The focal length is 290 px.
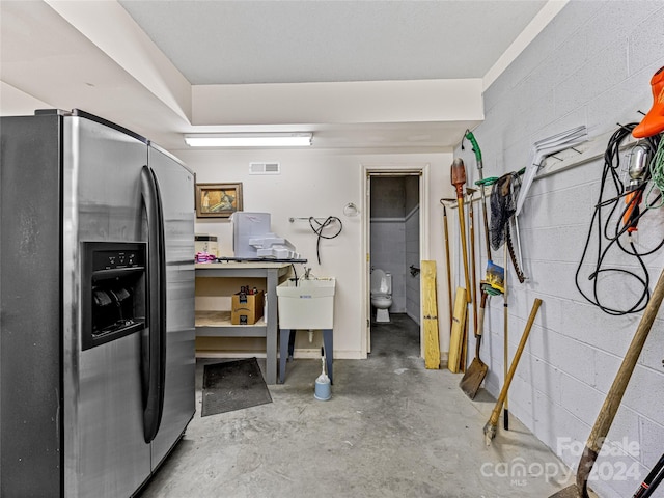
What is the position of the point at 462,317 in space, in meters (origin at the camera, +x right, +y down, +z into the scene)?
(1.26, 0.67, 2.78)

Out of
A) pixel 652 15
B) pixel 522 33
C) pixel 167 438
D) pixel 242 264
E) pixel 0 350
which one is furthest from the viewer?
pixel 242 264

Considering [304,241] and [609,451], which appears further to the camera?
[304,241]

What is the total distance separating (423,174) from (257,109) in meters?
1.87

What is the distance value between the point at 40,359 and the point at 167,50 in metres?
2.16

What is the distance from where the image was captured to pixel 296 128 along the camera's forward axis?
8.66 ft

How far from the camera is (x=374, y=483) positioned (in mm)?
1474

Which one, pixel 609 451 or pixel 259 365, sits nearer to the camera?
pixel 609 451

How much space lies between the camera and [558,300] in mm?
1636

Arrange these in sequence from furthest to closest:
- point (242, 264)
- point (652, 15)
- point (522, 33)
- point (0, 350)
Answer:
point (242, 264) > point (522, 33) > point (652, 15) > point (0, 350)

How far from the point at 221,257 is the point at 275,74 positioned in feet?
5.90

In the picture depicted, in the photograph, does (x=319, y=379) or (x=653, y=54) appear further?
(x=319, y=379)

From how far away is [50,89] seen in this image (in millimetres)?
1845

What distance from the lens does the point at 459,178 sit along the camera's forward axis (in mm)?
2688

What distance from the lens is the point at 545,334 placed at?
1732 mm

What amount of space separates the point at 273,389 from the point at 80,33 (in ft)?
8.58

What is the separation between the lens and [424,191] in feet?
10.6

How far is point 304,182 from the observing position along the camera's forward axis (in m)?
3.25

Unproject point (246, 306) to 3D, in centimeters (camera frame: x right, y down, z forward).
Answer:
(-80, 54, 269)

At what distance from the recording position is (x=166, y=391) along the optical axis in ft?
4.76

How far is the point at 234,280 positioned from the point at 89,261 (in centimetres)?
229

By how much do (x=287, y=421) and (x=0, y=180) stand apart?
6.41 feet

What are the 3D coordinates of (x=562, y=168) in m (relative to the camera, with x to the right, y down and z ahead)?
(1.26, -0.44, 1.56)
